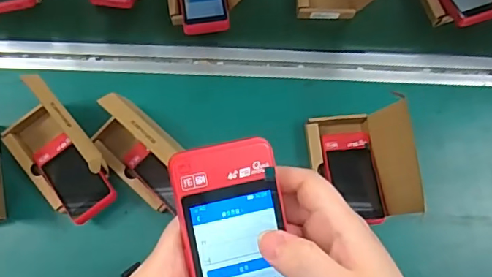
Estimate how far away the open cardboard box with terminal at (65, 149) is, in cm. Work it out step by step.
Opposite edges: (21, 77), (115, 200)
Actual span: about 19.4 cm
Span in pixels = sqrt((115 - 21)^2 + (200 - 77)^2) = 155 px
Focal length: about 490 px
Distance from the camera = focal length * actual span / span in pixels = 490 * 19.4 / 155 = 61.3 cm
